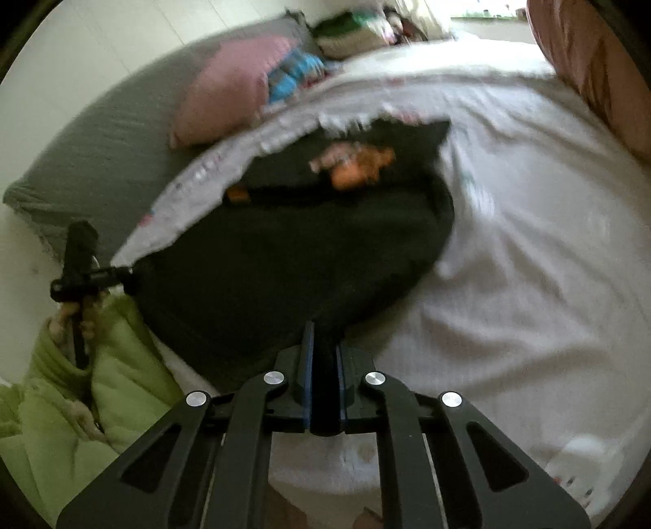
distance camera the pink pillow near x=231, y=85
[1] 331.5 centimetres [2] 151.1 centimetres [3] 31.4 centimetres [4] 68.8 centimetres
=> [4]
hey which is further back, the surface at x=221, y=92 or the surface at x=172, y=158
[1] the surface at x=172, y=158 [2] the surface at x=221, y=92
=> [1]
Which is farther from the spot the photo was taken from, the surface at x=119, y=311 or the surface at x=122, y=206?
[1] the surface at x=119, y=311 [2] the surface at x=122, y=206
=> [2]
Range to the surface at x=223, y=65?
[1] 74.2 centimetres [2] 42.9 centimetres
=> [1]
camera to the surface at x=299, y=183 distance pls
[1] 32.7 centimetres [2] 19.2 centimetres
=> [1]
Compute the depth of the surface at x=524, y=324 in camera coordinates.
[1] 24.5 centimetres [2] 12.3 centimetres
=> [2]
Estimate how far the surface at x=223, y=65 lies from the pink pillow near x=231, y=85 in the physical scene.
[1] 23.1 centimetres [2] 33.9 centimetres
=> [1]
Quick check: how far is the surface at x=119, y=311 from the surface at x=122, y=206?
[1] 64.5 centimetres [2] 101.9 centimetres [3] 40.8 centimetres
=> [1]
